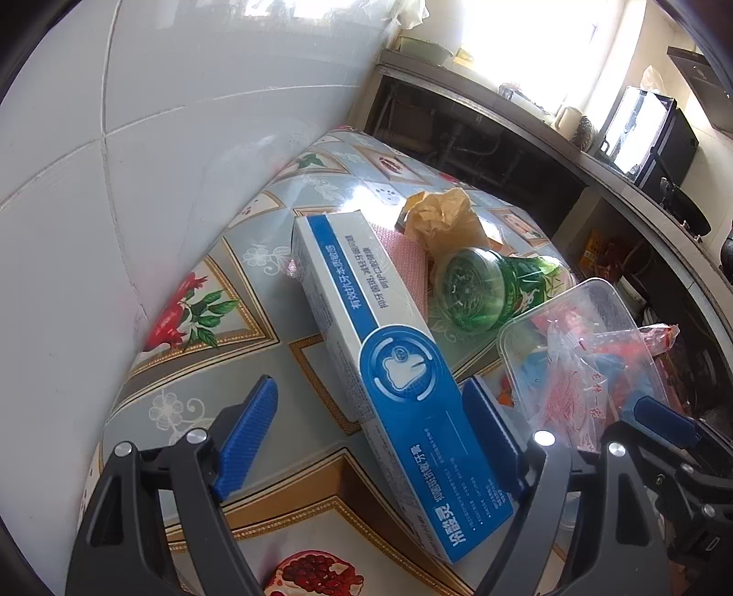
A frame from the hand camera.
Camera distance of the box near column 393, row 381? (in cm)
About 12.2 cm
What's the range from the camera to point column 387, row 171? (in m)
About 0.448 m
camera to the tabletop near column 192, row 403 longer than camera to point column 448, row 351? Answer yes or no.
No
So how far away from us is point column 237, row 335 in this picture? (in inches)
About 6.3 in
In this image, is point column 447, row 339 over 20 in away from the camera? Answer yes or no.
No
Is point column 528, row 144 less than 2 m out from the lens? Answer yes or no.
Yes
